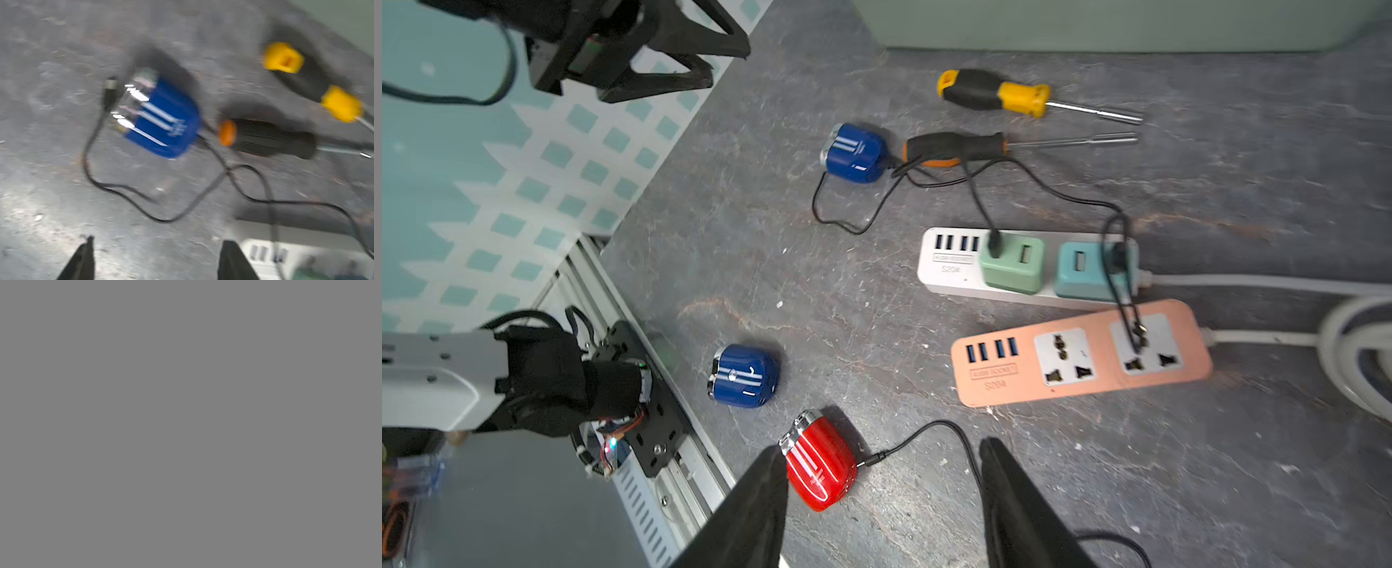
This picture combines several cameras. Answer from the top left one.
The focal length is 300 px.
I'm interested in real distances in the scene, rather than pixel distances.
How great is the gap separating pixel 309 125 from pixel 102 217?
21.5cm

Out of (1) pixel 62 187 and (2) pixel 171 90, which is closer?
(2) pixel 171 90

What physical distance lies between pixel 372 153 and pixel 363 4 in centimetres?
18.8

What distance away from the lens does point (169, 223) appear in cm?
28.8

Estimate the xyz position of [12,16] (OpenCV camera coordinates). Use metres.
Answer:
(-0.134, -0.088, 0.204)

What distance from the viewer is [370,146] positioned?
34.0cm

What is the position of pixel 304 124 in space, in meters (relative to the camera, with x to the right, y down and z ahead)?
(0.114, -0.016, 0.308)

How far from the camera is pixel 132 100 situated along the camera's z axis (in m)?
0.216

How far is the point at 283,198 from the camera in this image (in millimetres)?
322

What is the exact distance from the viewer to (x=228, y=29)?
0.259 meters

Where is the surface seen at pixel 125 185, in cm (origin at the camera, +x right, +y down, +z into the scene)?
(-5.6, 3.7, 26.5)

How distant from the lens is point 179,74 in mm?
255

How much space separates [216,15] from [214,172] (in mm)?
134

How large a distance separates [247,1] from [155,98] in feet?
0.402

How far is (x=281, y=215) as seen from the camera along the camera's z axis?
0.326 meters

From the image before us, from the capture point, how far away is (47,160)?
0.783ft

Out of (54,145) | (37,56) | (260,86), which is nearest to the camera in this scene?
(37,56)

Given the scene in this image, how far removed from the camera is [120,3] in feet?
0.740

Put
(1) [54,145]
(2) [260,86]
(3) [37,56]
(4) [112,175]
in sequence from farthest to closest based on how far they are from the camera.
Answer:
(2) [260,86] → (4) [112,175] → (1) [54,145] → (3) [37,56]

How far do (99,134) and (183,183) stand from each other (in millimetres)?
89

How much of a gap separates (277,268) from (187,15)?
0.230m

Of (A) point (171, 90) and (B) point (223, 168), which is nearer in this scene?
(A) point (171, 90)
